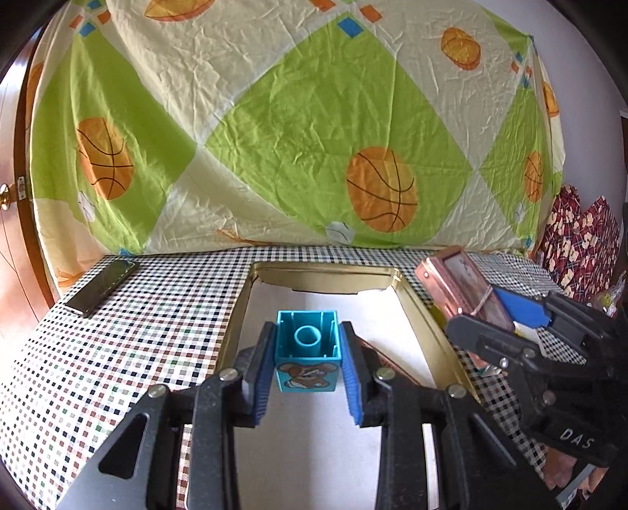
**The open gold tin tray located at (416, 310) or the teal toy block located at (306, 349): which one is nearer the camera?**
teal toy block

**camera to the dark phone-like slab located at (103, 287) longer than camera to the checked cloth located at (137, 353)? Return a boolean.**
true

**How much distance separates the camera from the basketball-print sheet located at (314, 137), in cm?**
34.0

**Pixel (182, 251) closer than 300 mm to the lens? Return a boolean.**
false

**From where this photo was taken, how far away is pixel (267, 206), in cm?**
40.4

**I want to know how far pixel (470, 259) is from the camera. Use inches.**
5.2

